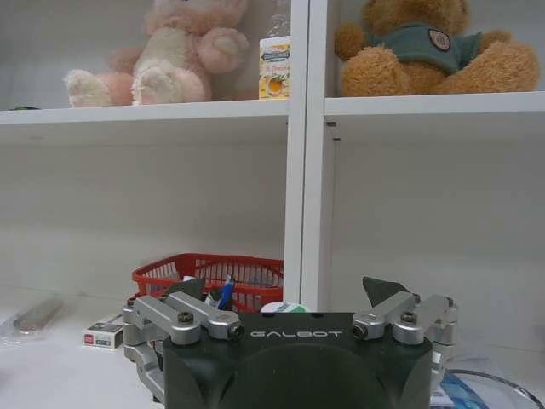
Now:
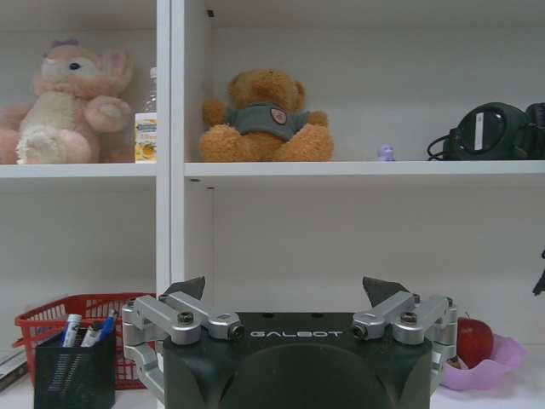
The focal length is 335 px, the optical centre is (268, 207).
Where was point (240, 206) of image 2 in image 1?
[368, 163]
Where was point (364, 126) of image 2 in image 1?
out of view
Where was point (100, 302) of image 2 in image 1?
[208, 263]
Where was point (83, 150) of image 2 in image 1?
[197, 91]
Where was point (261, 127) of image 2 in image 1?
[416, 55]
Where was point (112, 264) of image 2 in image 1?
[221, 224]
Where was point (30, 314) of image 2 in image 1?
[145, 270]
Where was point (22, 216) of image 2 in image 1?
[135, 170]
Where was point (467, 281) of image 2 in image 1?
out of view
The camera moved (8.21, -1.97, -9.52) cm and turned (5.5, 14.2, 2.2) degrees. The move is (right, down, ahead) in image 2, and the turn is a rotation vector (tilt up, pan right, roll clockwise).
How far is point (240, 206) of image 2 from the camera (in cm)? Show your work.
Same point in image 1: (368, 163)
Lens distortion: small
With the camera's turn undone = (368, 163) rotated by (-5.5, -14.2, -2.2) degrees = (281, 195)
Parallax in x = 281 - 240 = 41 px
Pixels from centre = 281 - 268 = 13 px
Depth = (focal length * move right - pixels from centre * move ahead) / parallax = (335 * 8.21 - 13 * (-9.52)) / 41 = (2750.35 - (-123.76)) / 41 = 2874.11 / 41 = 70.1 cm
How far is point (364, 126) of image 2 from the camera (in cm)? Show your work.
Same point in image 1: out of view, so can't triangulate
Depth by eye ~ 69.9 cm
